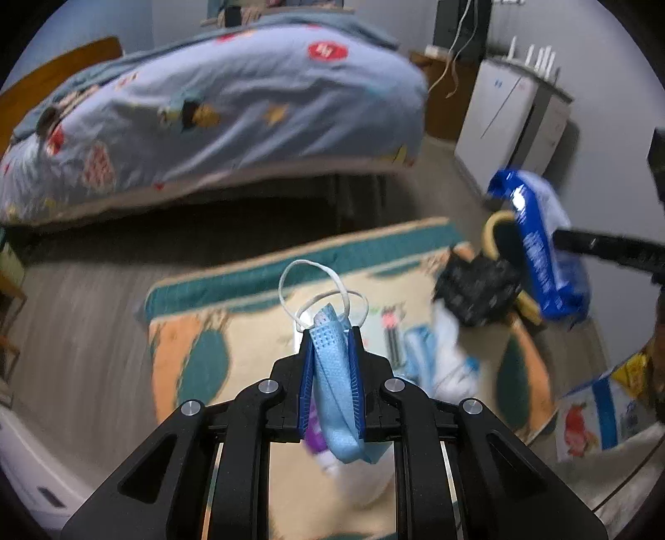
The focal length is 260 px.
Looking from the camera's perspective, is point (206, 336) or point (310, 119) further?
point (310, 119)

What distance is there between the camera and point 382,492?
19.4 cm

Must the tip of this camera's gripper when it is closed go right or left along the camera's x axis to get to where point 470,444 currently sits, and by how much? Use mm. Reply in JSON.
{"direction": "right", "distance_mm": 36}

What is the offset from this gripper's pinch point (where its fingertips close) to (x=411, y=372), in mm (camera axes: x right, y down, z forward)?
(87, 72, 126)

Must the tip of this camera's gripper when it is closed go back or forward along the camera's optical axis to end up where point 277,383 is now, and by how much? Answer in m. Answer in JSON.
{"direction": "back", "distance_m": 0.055}

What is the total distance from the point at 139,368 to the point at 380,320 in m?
0.57

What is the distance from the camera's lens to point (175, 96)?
1.202ft

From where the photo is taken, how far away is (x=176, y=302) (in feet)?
1.01

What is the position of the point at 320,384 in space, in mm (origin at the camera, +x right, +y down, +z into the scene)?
(-5, 45, 99)

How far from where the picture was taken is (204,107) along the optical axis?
0.39 metres

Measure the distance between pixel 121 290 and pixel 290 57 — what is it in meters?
0.74

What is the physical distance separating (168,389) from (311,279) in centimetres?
24.4

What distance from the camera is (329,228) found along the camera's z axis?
0.73m

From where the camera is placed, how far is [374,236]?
1.322 ft

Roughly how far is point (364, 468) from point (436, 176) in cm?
108.0

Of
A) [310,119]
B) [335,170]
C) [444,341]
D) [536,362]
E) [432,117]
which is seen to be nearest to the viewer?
[444,341]

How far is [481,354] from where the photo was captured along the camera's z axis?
0.959ft

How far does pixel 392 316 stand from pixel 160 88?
2.149ft

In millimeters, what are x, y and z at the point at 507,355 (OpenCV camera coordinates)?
(249, 115, 288)

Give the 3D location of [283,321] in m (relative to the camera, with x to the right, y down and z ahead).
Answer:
(-0.062, 0.059, 0.313)

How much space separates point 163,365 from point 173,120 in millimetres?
483

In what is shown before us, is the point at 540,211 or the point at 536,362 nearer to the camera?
the point at 540,211

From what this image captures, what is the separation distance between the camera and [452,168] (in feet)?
3.47

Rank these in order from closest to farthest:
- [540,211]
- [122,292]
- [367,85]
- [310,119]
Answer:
[540,211], [367,85], [310,119], [122,292]

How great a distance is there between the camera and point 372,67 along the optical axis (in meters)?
0.35

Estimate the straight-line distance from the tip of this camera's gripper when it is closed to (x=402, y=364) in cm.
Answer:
17.4

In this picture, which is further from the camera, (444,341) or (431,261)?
(431,261)
